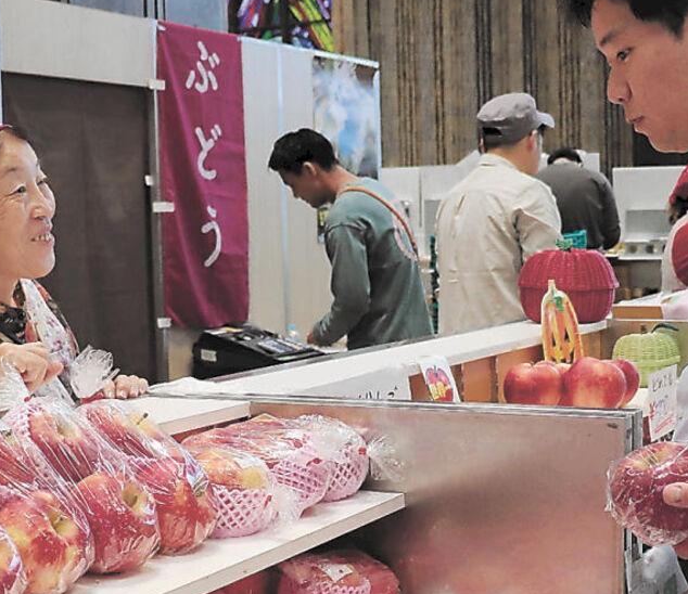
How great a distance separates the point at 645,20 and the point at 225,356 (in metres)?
4.62

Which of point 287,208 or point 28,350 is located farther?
point 287,208

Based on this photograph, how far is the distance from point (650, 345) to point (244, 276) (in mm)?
3620

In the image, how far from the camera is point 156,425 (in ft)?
6.34

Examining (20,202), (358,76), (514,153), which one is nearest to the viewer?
(20,202)

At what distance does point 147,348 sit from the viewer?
20.4 ft

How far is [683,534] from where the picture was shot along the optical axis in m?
1.52

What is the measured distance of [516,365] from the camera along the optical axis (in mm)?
3035

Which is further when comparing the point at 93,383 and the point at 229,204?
the point at 229,204

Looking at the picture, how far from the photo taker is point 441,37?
1200 cm

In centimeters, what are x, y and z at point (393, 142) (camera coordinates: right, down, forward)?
(43, -137, 1196)

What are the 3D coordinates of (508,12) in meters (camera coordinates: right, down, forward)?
(1.44, -2.51, 12.02)

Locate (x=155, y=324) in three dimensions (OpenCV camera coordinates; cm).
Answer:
(-89, 13, 621)

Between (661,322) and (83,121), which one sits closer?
(661,322)

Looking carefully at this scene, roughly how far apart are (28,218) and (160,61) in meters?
3.85

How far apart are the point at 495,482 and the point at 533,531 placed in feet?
0.31

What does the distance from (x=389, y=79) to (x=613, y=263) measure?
367 centimetres

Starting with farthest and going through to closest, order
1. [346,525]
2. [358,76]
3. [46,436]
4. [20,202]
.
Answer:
[358,76] > [20,202] > [346,525] > [46,436]

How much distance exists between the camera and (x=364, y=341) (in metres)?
4.98

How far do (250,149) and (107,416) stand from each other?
526 cm

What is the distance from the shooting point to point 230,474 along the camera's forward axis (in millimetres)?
1784

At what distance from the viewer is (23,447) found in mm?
1572

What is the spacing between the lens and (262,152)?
23.0ft
